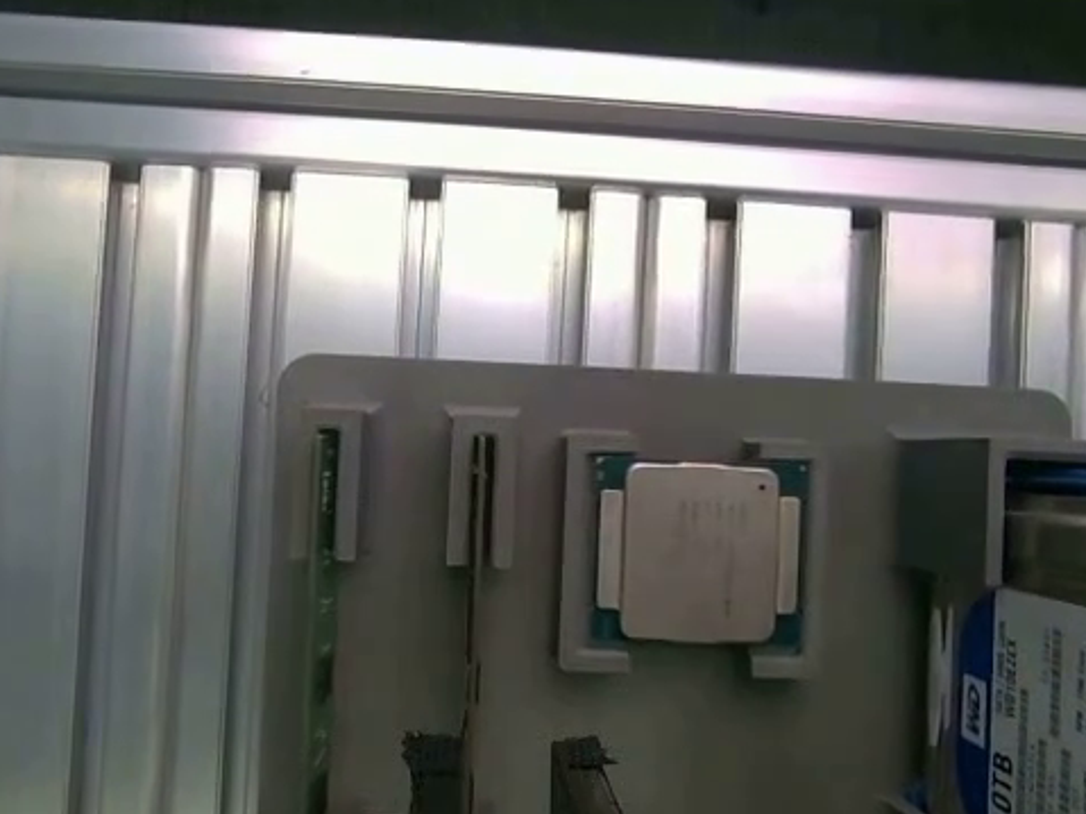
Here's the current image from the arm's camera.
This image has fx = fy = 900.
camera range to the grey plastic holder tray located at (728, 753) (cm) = 22.7
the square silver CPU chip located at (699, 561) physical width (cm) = 3.7
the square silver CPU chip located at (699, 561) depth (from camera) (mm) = 215
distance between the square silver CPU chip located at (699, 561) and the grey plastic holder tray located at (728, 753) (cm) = 5.4
